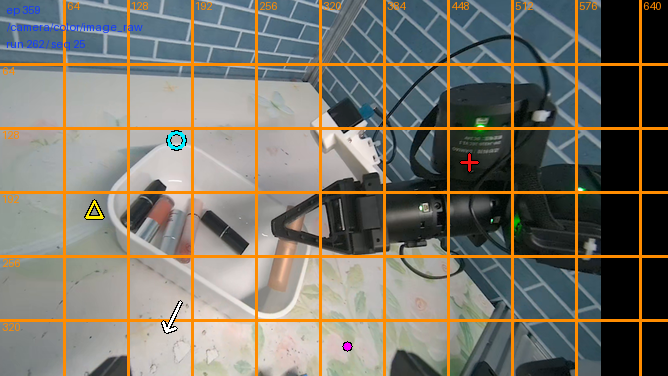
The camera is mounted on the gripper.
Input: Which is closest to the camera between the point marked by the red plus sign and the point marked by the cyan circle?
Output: The point marked by the red plus sign.
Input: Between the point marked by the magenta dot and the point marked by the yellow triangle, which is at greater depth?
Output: The point marked by the magenta dot.
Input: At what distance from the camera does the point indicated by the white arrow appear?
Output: About 11 inches.
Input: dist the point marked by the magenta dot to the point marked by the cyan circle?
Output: About 16 inches.
